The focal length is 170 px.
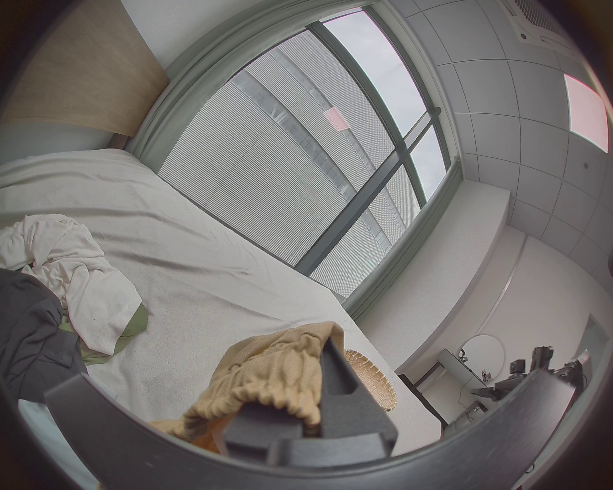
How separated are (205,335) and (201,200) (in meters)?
0.972

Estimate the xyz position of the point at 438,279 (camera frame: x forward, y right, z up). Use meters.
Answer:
(1.548, 1.518, -0.402)

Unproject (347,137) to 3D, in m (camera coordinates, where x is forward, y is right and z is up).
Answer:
(1.216, 0.354, 0.902)

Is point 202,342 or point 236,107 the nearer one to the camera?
point 202,342

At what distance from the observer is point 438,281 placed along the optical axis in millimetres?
1539

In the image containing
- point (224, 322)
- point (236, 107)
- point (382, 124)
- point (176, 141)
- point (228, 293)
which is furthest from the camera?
point (382, 124)

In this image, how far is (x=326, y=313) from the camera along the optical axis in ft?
3.270

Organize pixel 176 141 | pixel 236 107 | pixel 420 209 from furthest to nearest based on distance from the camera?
pixel 420 209, pixel 236 107, pixel 176 141

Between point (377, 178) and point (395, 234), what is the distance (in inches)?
28.65

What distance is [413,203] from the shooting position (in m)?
1.753

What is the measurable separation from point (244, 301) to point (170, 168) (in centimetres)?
98.3

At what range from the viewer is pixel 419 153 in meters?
1.505

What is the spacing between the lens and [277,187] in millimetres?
1174

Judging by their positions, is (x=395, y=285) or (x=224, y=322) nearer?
(x=224, y=322)

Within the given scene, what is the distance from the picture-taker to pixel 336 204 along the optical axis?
1446mm

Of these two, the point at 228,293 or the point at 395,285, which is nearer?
the point at 228,293

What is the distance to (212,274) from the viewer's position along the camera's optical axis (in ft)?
1.638

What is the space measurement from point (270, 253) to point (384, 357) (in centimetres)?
164.7

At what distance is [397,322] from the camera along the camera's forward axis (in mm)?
1614

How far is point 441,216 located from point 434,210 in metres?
0.268

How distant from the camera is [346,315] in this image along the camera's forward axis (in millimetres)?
1280

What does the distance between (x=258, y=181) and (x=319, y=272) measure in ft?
3.110

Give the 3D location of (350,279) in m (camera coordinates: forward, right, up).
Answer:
(1.754, 0.490, -0.381)
